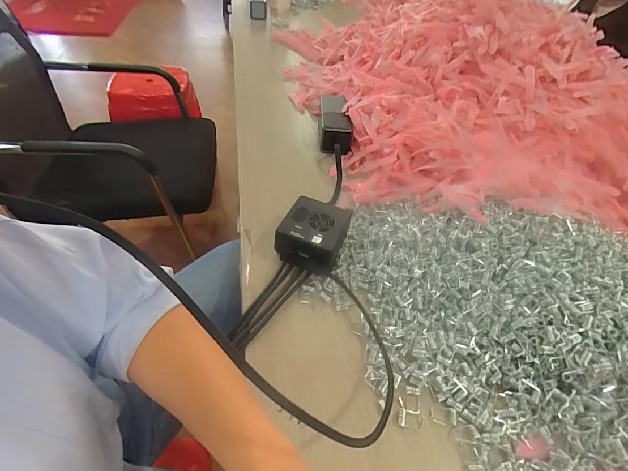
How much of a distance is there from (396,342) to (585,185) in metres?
0.39

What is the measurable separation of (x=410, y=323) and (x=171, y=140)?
44.08 inches

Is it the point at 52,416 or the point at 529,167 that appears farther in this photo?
the point at 529,167

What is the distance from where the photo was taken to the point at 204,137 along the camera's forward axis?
48.45 inches

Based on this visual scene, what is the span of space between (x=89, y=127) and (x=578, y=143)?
1.46 m

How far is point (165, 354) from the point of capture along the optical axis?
0.26 metres

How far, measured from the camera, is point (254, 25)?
3.647 feet

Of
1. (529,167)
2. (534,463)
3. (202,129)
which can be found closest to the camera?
(534,463)

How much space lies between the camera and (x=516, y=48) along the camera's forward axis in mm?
668

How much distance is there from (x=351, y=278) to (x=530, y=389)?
0.671 feet

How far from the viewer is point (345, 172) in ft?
1.89

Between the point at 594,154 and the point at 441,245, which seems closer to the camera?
the point at 441,245

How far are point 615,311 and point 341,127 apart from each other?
453 millimetres

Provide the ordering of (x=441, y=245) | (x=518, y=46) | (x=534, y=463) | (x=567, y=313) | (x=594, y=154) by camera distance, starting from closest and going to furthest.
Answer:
(x=534, y=463)
(x=567, y=313)
(x=441, y=245)
(x=594, y=154)
(x=518, y=46)

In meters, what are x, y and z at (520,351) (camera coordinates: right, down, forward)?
(0.207, 0.117, 0.338)

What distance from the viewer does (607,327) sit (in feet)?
1.09

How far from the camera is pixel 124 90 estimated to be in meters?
1.32

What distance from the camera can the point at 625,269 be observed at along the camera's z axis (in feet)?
1.25

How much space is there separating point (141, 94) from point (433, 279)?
1381mm

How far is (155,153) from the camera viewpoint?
1183 millimetres

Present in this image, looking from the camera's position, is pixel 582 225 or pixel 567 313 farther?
pixel 582 225

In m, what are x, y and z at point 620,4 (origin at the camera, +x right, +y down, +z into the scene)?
(1.324, -0.995, 1.456)

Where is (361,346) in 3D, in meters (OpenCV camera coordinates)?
(0.050, 0.116, 0.353)
